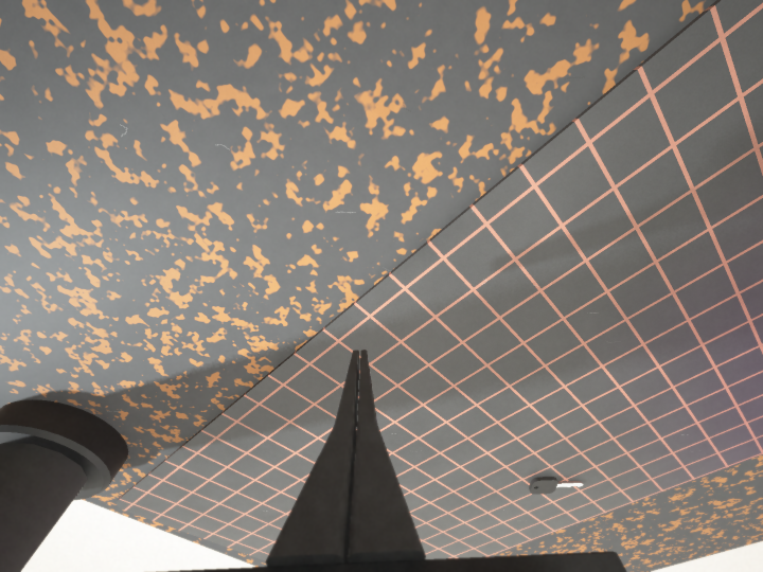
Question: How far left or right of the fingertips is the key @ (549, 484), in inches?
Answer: right: 6.1

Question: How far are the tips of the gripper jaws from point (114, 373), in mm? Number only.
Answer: 178

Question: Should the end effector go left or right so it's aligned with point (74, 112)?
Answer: left

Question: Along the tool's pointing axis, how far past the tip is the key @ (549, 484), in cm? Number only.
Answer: 4.1

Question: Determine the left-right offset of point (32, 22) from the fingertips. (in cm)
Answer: left: 11.9

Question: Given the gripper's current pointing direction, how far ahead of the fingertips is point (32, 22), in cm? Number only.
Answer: 4.3

